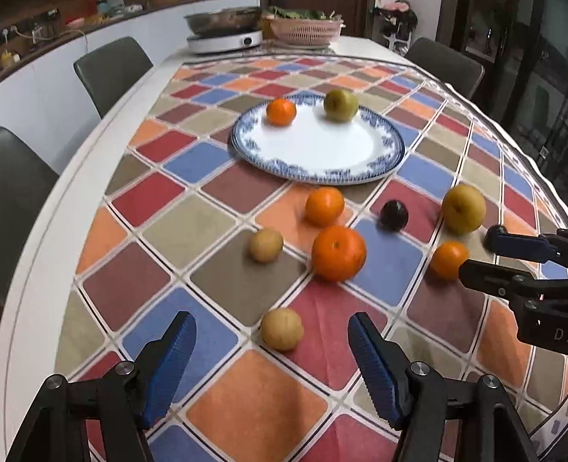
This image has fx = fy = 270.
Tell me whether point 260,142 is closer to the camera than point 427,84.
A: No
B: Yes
B: Yes
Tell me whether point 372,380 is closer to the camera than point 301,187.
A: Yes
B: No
A: Yes
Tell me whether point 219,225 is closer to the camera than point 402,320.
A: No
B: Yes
A: No
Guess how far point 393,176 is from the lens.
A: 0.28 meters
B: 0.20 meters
A: 0.28 meters
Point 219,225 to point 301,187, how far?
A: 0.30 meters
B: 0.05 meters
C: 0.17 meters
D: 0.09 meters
D: 0.09 meters
